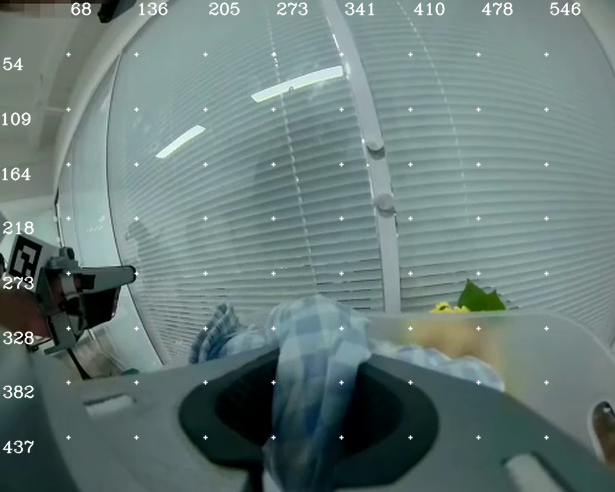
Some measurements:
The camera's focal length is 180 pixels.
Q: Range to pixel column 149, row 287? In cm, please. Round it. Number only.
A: 66
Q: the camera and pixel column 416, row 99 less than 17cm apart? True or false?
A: false
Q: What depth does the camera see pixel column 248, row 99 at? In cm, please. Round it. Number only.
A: 39
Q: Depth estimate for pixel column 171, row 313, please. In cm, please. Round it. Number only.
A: 64
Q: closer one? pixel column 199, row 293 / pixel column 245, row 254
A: pixel column 245, row 254
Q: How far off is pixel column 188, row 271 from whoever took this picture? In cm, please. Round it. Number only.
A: 55
